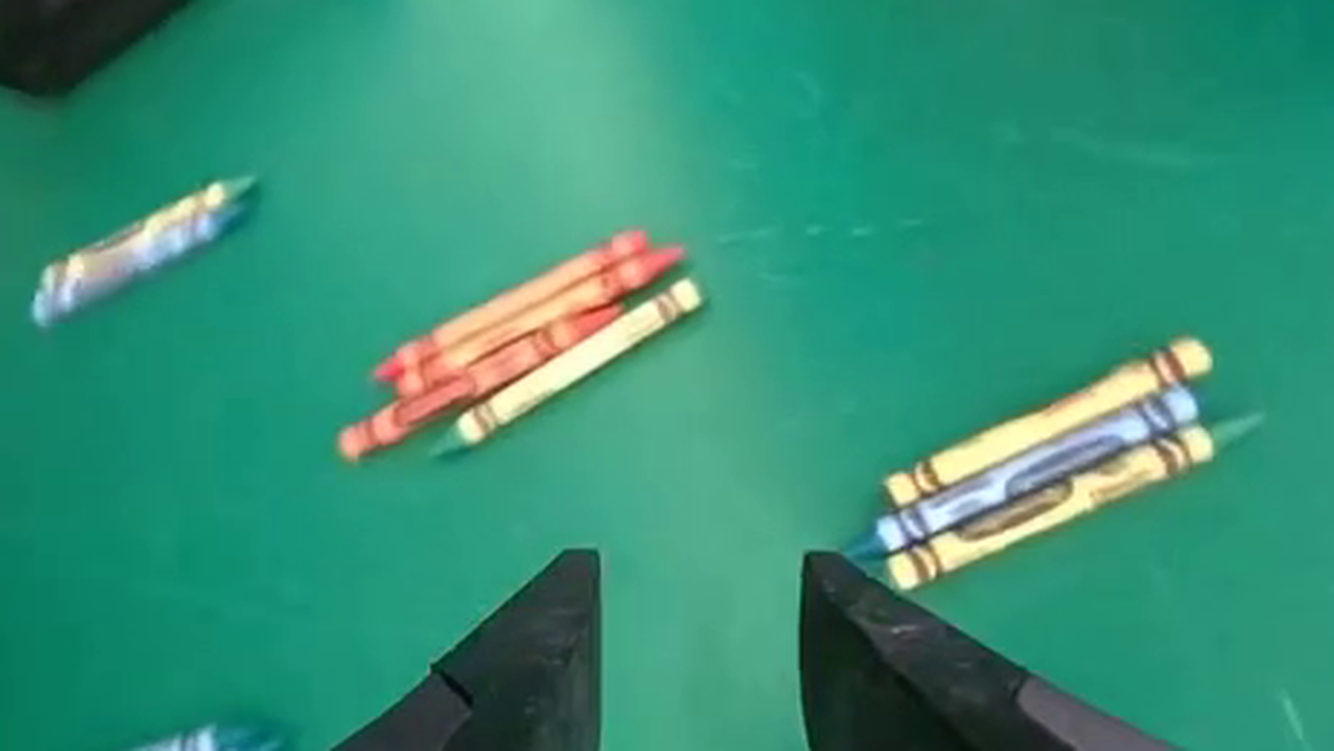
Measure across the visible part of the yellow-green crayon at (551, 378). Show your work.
True span ≈ 8.9 cm
Opposite edges: (437, 449), (698, 288)
Apparent span = sqrt((698 - 437)^2 + (449 - 288)^2) = 307 px
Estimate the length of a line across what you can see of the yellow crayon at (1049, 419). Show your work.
True span ≈ 8.0 cm
Opposite edges: (887, 491), (1207, 350)
Apparent span = sqrt((1207 - 887)^2 + (491 - 350)^2) = 350 px
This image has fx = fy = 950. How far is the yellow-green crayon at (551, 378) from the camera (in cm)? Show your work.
Distance from the camera = focal length * true span / apparent span = 950 * 8.9 / 307 = 27.5 cm
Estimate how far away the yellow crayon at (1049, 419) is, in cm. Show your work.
Distance from the camera = focal length * true span / apparent span = 950 * 8.0 / 350 = 21.7 cm
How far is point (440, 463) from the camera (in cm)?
27.8
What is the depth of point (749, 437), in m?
0.252
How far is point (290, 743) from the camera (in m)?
0.269
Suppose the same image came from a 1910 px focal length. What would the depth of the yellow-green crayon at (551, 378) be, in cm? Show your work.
Distance from the camera = focal length * true span / apparent span = 1910 * 8.9 / 307 = 55.4 cm
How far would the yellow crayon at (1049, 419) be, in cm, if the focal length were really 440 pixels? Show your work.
Distance from the camera = focal length * true span / apparent span = 440 * 8.0 / 350 = 10.1 cm
